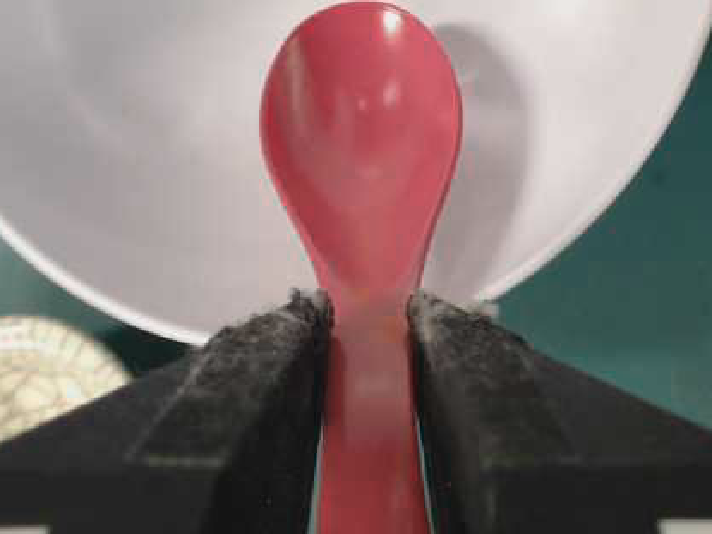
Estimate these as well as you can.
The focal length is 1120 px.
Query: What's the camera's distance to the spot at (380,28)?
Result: 201mm.
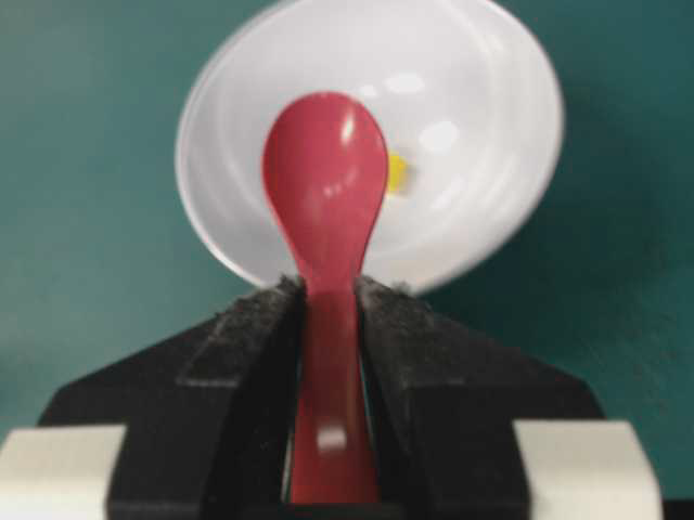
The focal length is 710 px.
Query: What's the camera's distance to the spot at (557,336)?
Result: 300mm.
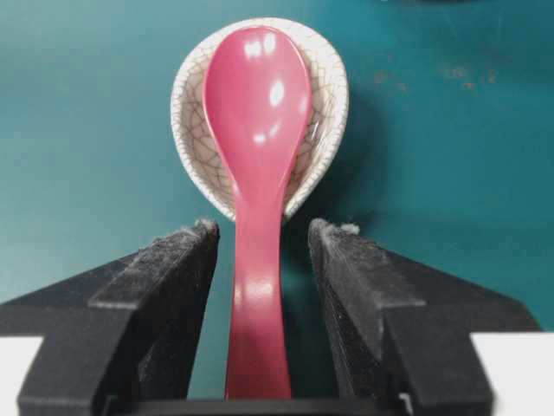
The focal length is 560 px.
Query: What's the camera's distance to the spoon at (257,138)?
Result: 195mm.
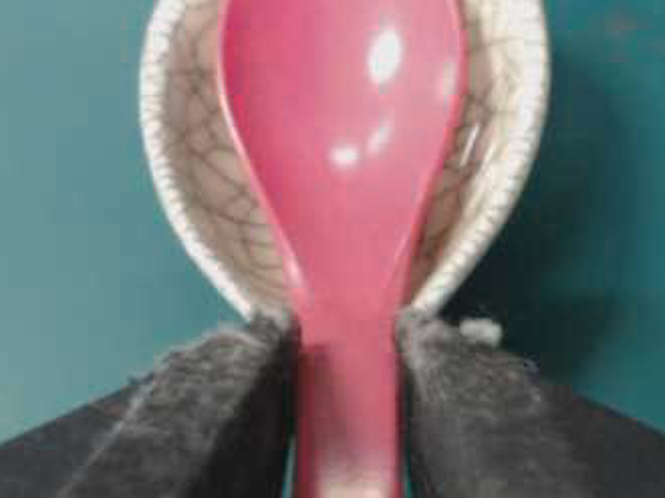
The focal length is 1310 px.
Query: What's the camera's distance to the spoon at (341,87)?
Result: 200mm.
